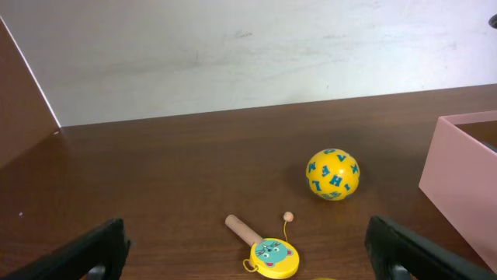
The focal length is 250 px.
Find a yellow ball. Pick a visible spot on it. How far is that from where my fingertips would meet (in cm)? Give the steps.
Where the fingertips would meet: pixel (247, 230), depth ≈ 9.5 cm
Yellow ball: pixel (331, 172), depth ≈ 29.8 cm
Ahead = object depth − fingertip depth = 29.8 − 9.5 = 20.3 cm
Right of the fingertips ≈ 9.8 cm
Down from the fingertips ≈ 0.4 cm
Total distance = √(ahead² + right² + down²) = √(20.3² + 9.8² + 0.4²) = 22.5 cm
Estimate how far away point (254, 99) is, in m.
0.606
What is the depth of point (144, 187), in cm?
40.0
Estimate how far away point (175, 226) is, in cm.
32.5
